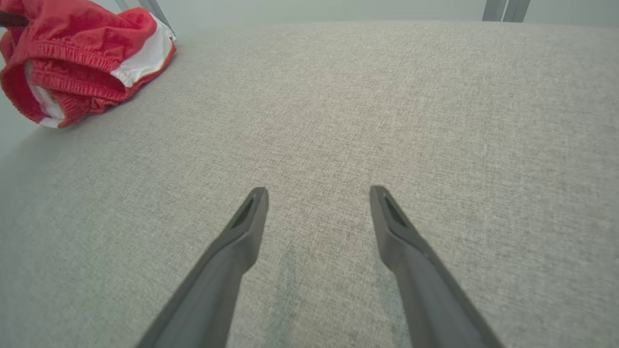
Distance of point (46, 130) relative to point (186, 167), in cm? 28.9cm
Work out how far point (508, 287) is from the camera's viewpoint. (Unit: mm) 107mm
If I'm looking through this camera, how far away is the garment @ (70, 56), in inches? 10.3in
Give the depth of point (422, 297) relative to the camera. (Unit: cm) 6.6cm
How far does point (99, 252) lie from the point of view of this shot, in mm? 177mm
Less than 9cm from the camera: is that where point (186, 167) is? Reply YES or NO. NO
